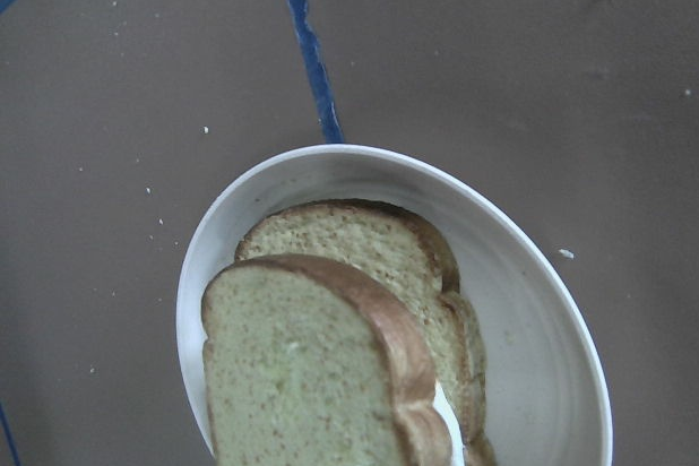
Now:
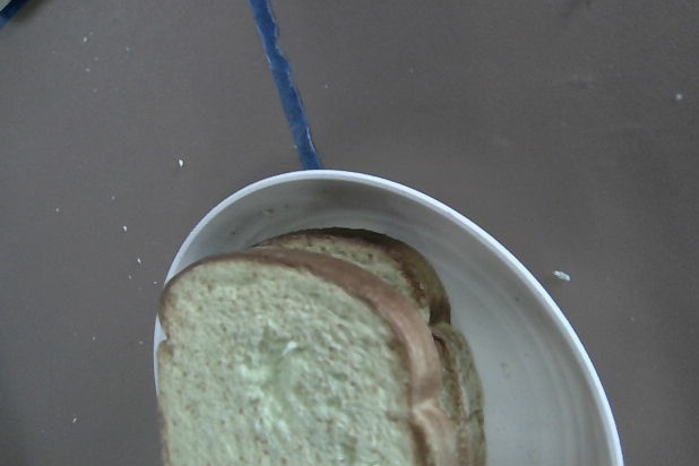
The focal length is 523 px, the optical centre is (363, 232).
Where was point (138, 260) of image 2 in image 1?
[160, 221]
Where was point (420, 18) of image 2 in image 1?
[447, 3]
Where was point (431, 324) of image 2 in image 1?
[443, 292]
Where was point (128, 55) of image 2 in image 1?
[157, 22]
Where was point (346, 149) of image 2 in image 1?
[369, 125]
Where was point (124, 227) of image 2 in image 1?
[148, 189]
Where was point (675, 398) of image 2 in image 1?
[663, 369]
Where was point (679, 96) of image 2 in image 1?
[687, 92]
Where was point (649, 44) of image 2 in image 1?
[664, 41]
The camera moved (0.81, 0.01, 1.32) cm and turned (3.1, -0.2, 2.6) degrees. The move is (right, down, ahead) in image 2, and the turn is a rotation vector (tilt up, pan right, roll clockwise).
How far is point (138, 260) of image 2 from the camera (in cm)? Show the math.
Match in image 1: (160, 221)
Lens distortion: small
Corrected for the turn = (160, 221) rotated by (-3.1, 0.2, -2.6) degrees = (162, 258)
Parallax in x = 162 - 138 = 24 px
Pixels from centre = 162 - 363 = -201 px
Depth = (focal length × move right - pixels from centre × move ahead) / parallax = (523 × 0.81 - (-201) × 1.32) / 24 = (423.63 - (-265.32)) / 24 = 688.95 / 24 = 28.7 cm
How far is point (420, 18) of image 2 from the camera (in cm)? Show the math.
Match in image 1: (447, 3)
Lens distortion: small
Corrected for the turn = (447, 3) rotated by (-3.1, 0.2, -2.6) degrees = (437, 32)
Parallax in x = 437 - 420 = 17 px
Pixels from centre = 437 - 363 = 74 px
Depth = (focal length × move right - pixels from centre × move ahead) / parallax = (523 × 0.81 - 74 × 1.32) / 17 = (423.63 - 97.68) / 17 = 325.95 / 17 = 19.2 cm
